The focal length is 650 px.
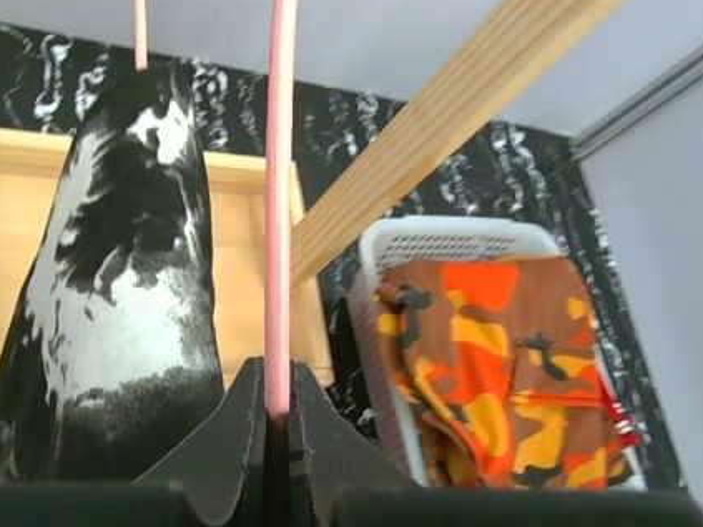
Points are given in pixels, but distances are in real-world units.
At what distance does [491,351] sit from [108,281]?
460 mm

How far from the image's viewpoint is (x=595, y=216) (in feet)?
3.251

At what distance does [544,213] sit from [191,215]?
0.789m

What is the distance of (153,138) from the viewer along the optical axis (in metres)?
0.217

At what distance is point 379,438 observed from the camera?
0.324 ft

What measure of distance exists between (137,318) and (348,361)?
49.2 centimetres

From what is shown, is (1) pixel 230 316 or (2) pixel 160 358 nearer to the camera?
(2) pixel 160 358

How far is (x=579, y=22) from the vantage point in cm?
34.1

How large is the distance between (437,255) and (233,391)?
1.960ft

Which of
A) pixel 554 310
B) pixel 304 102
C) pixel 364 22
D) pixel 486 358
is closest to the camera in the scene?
pixel 486 358

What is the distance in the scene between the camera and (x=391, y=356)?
1.735 ft

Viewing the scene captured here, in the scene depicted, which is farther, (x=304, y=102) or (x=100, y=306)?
(x=304, y=102)

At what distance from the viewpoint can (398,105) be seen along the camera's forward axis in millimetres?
875

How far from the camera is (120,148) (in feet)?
0.704

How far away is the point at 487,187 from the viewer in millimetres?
895

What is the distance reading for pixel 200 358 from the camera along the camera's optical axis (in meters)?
0.191

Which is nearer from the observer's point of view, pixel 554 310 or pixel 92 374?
pixel 92 374

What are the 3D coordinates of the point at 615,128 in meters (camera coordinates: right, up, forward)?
(0.387, 0.197, 0.999)

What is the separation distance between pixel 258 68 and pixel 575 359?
480 mm

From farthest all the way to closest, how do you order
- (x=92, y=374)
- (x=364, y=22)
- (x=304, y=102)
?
(x=304, y=102) > (x=364, y=22) > (x=92, y=374)

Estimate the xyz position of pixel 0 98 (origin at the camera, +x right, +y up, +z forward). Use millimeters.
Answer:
(-335, 158, 596)

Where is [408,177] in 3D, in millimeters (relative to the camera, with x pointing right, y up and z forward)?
(38, 59, 457)
